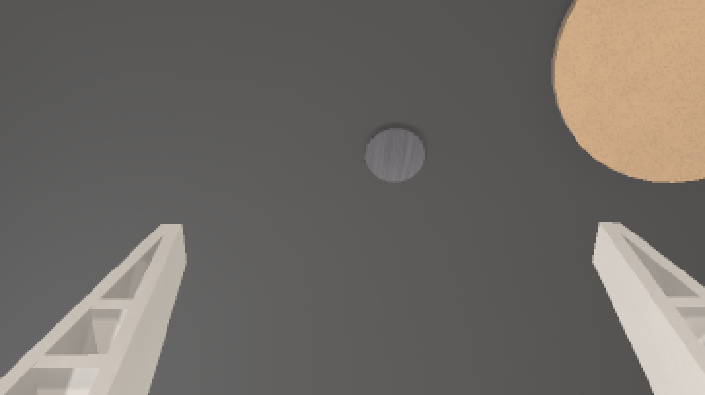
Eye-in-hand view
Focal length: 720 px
How much space is there between your fingertips and the coaster seen at <694, 49>, in cm? Just the number.
16.5
What lateral correction lines the TCP up with the coin seen at <394, 154>, in cm? Just the number. Count right as positive.
1.0
Along the direction of approach, how far does the coin seen at <394, 154> lie ahead of the tips, in cm? Just the number.
11.8
